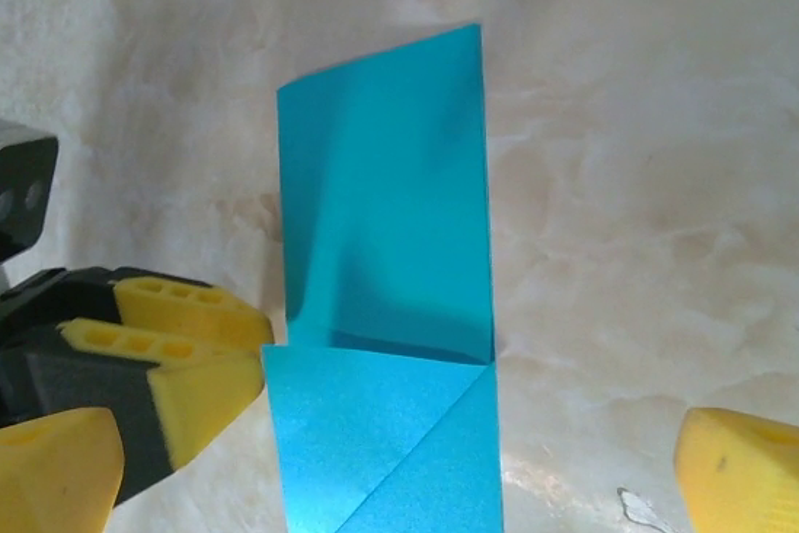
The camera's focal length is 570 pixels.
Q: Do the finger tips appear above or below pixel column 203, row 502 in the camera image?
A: above
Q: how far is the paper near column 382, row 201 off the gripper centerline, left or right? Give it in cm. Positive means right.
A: -0.5
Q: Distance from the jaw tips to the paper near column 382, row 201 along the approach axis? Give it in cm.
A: 11.7
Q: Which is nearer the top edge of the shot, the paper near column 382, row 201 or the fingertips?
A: the paper near column 382, row 201
